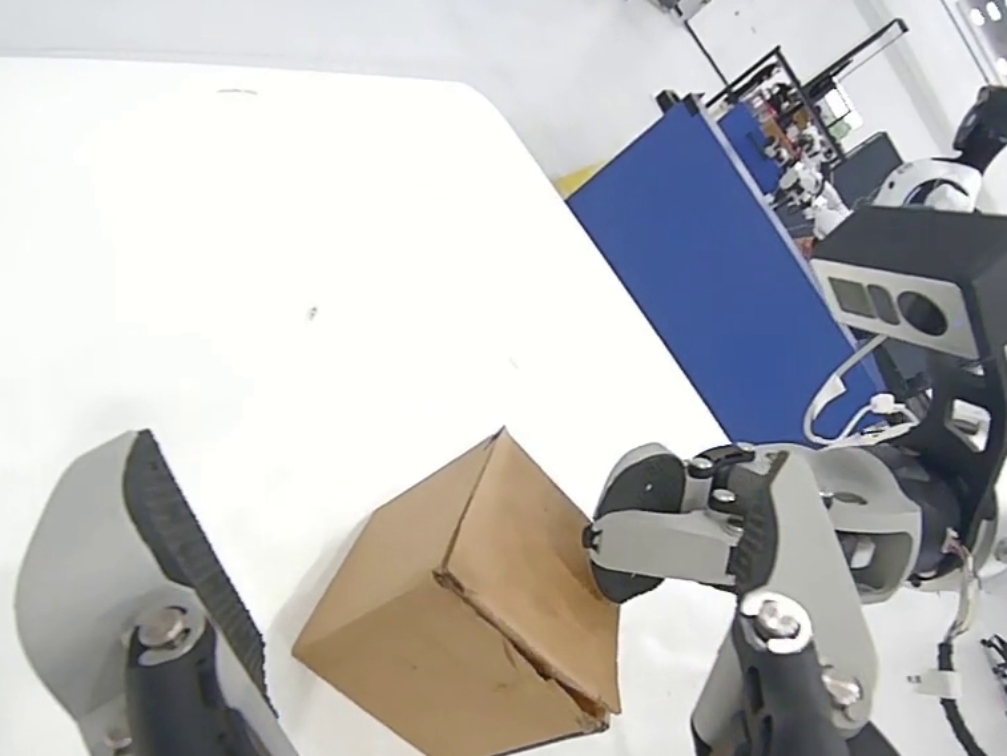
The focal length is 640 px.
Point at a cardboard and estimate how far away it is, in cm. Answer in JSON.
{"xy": [462, 619], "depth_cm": 19.5}
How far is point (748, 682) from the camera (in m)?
0.085
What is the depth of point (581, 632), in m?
0.221
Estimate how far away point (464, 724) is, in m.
0.230
